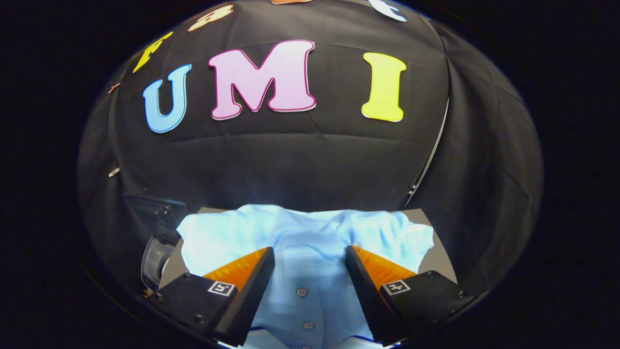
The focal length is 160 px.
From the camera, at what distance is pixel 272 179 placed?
1.914 feet

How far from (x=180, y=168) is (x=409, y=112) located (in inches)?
37.02

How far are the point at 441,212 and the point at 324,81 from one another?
0.756 meters

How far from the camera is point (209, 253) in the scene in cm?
12.5

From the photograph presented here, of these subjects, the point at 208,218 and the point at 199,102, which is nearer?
the point at 208,218

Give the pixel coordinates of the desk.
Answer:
[438, 244]

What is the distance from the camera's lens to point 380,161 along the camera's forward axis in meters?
0.564

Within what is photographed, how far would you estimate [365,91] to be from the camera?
421 millimetres

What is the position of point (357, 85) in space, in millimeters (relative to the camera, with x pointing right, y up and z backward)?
(144, 319, -411)

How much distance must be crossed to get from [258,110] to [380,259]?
0.520 metres

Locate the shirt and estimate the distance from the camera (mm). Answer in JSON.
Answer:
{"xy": [308, 244], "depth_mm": 135}

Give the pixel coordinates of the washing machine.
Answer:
[154,259]

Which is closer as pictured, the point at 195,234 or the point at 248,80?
the point at 195,234

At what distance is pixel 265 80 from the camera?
0.402 metres

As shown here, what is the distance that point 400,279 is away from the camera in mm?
70

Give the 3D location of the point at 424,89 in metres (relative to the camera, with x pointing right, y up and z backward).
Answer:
(0.415, 0.366, -0.393)

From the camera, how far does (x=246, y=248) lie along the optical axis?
137 mm

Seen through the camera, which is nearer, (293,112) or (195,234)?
(195,234)

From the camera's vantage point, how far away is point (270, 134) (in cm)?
50.2

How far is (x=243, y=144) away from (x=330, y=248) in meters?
0.494
